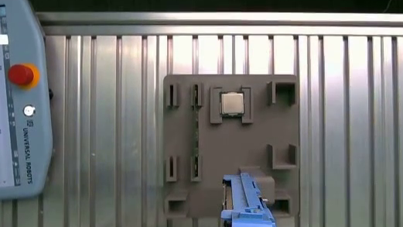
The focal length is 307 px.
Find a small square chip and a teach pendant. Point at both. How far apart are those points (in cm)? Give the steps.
Small square chip: at (231, 104), depth ≈ 45.6 cm
Teach pendant: at (13, 97), depth ≈ 43.1 cm
Gap across the image ≈ 31.1 cm
Depth gap = 45.6 - 43.1 = 2.5 cm
Distance = √(gap across the image² + depth gap²) = √(31.1² + 2.5²) = 31.2 cm
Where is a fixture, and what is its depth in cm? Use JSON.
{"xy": [230, 144], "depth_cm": 46.5}
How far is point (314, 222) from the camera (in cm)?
47.5
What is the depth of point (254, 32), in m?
0.480
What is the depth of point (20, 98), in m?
0.431
